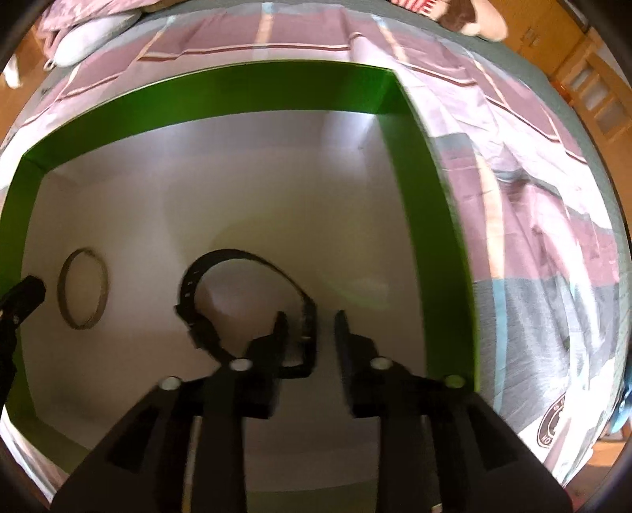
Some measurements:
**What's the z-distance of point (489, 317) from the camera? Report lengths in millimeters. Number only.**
142

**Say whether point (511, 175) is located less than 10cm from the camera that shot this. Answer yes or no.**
No.

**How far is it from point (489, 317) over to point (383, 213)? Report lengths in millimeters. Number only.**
114

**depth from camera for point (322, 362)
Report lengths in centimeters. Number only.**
12.3

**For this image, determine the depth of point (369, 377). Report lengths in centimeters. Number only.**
7.0

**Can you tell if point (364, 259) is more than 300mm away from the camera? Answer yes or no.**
No.

